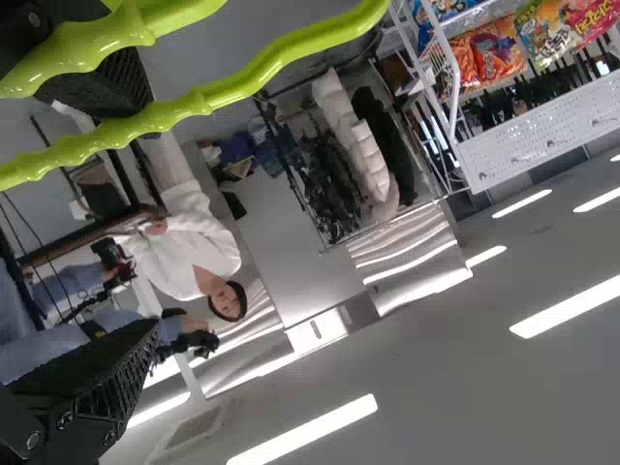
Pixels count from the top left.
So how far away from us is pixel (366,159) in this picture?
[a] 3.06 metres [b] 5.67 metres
[a]
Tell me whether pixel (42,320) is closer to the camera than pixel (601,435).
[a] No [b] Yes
[b]
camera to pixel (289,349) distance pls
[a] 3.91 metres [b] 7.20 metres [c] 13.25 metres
[a]
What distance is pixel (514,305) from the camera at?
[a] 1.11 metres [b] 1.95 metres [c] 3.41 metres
[c]
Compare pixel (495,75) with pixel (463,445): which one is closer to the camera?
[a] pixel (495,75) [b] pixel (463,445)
[a]
